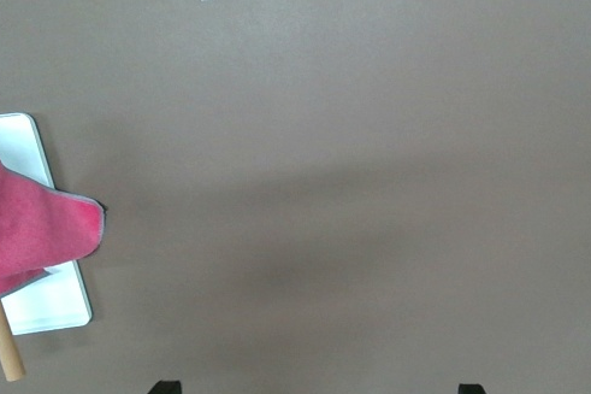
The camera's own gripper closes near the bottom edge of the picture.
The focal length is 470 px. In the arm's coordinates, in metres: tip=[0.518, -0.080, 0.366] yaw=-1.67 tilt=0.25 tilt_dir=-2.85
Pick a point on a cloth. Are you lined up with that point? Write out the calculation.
Cloth: pixel (25, 228)
Spot straight below the gripper: (309, 170)
Offset right in the image: about -0.263 m
Offset up in the image: about -0.028 m
Image right, in the arm's axes = (cos(yaw), sin(yaw)) = (cos(-1.67), sin(-1.67)) = (-0.099, -0.995)
Image up, in the arm's axes = (-sin(yaw), cos(yaw)) = (0.995, -0.099)
Move = offset right * image right + offset up * image up = -0.263 * (-0.099, -0.995) + (-0.028) * (0.995, -0.099) = (-0.002, 0.264) m
Target = tip + move = (0.518, -0.080) + (-0.002, 0.264) = (0.516, 0.184) m
Length of the move = sqrt((-0.002)^2 + 0.264^2) = 0.264 m
Lined up (within 0.02 m)? 0.264 >= 0.02, so no
